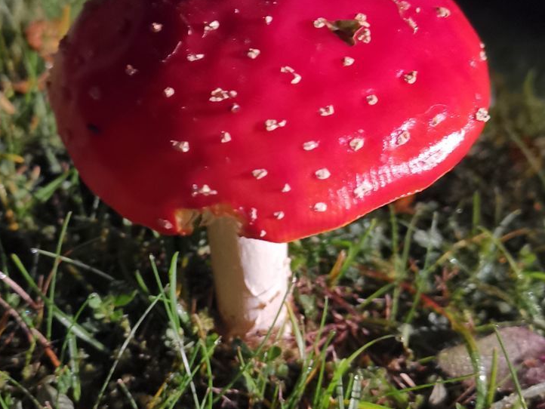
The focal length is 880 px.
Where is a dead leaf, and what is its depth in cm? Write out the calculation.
Pixel: (48, 33)
Edges: (33, 50), (69, 6)
Size in pixels = sqrt((69 - 33)^2 + (50 - 6)^2) = 57 px
Real size: about 2.4 cm
Depth = focal length * real size / size in pixels = 880 * 2.4 / 57 = 37.1 cm
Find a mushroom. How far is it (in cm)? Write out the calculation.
Pixel: (266, 98)
Edges: (62, 136), (483, 56)
Size in pixels = sqrt((483 - 62)^2 + (136 - 56)^2) = 429 px
Real size: about 10.8 cm
Depth = focal length * real size / size in pixels = 880 * 10.8 / 429 = 22.2 cm
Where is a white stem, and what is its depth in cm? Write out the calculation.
Pixel: (249, 281)
Edges: (226, 216), (266, 333)
Size in pixels = sqrt((266 - 226)^2 + (333 - 216)^2) = 124 px
Real size: about 3.9 cm
Depth = focal length * real size / size in pixels = 880 * 3.9 / 124 = 27.7 cm
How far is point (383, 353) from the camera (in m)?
0.290
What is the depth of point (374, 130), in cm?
21.5
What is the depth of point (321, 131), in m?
0.212
